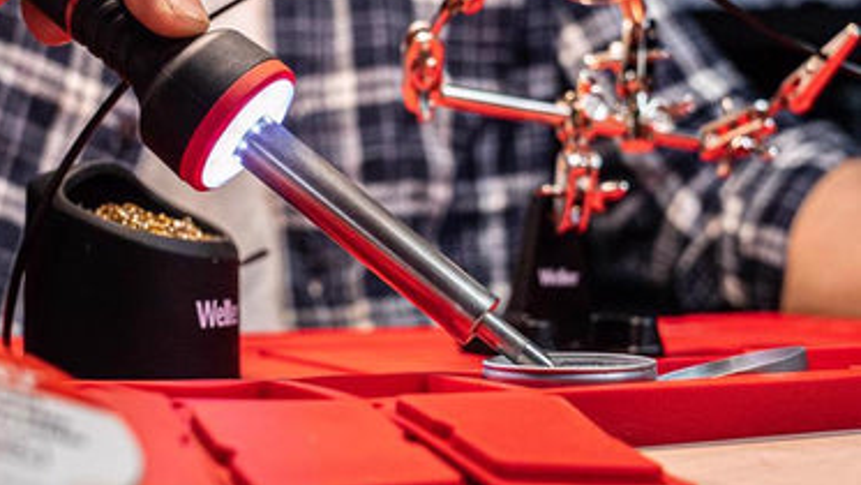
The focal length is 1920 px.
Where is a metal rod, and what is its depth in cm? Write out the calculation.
Pixel: (382, 241)
Edges: (248, 135), (552, 363)
Size in the image = √((552 − 248)² + (363 − 135)²) = 380 px
Actual size ≈ 10.2 cm
Distance from the camera = focal length × actual size / size in the image = 1920 × 10.2 / 380 = 51.5 cm
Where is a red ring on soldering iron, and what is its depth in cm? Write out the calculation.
Pixel: (227, 116)
Edges: (181, 176), (273, 61)
Size in the image = √((273 − 181)² + (176 − 61)²) = 147 px
Actual size ≈ 3.9 cm
Distance from the camera = focal length × actual size / size in the image = 1920 × 3.9 / 147 = 50.9 cm
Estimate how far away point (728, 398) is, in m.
0.49
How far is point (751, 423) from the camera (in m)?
0.49
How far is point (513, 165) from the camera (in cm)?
108.9
